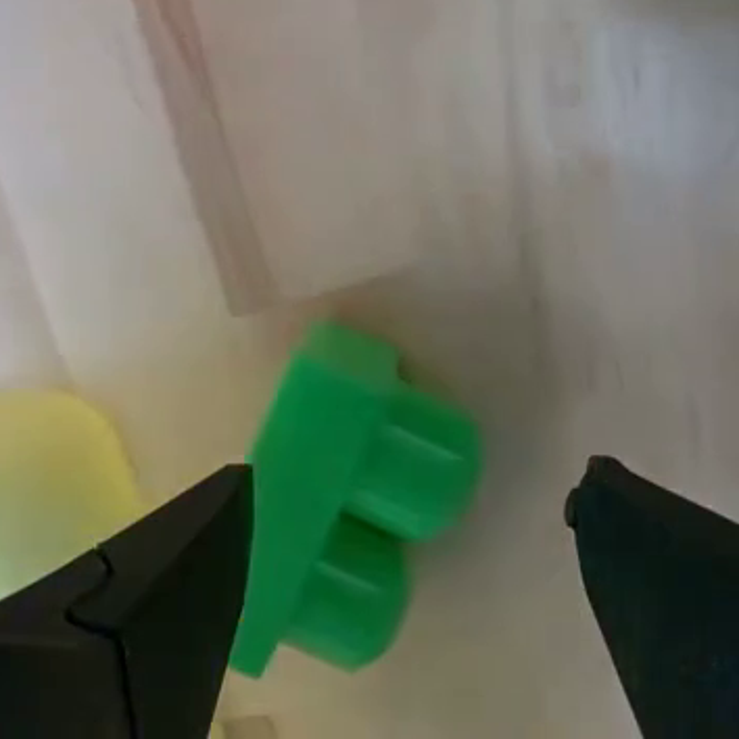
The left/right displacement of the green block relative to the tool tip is seven millimetres left.
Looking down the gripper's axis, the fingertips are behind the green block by eleven millimetres.
